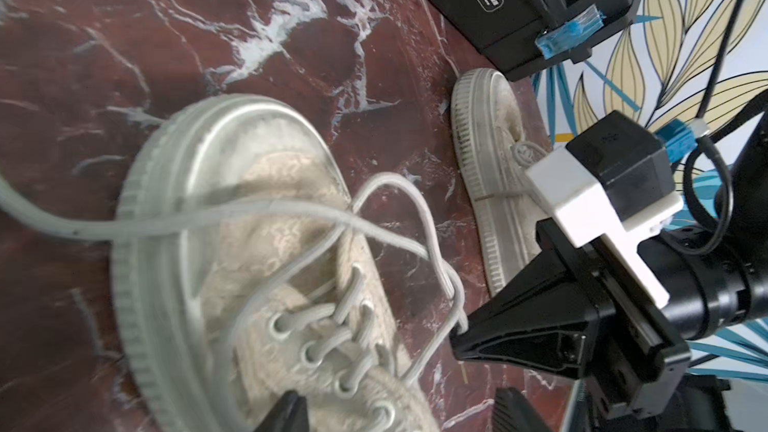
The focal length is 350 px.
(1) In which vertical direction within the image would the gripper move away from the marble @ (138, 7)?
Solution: Down.
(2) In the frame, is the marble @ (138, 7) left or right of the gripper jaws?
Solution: Left.
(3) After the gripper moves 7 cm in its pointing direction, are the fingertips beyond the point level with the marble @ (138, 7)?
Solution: No.
